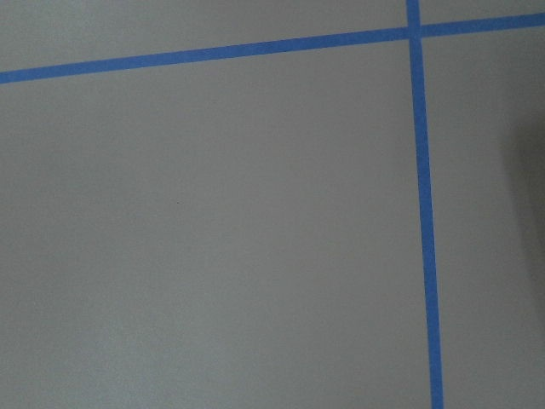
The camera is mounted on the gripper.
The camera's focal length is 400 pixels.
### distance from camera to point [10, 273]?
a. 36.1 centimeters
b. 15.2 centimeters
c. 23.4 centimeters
a

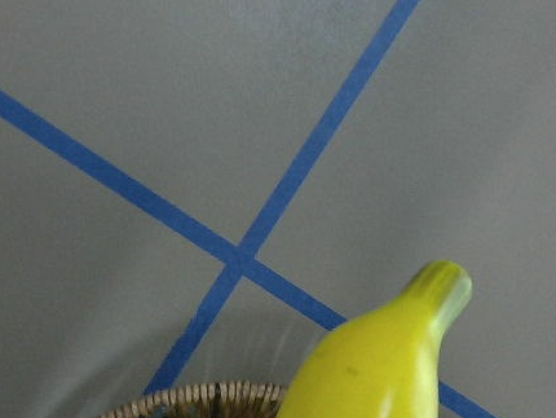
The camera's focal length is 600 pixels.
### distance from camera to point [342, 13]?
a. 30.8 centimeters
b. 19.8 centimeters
a

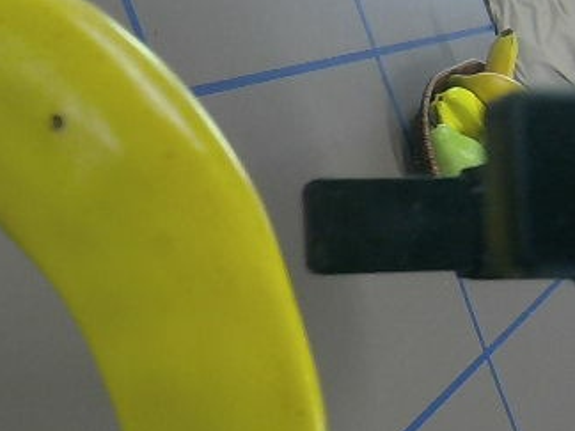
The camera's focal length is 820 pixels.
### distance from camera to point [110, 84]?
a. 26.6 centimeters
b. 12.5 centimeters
b

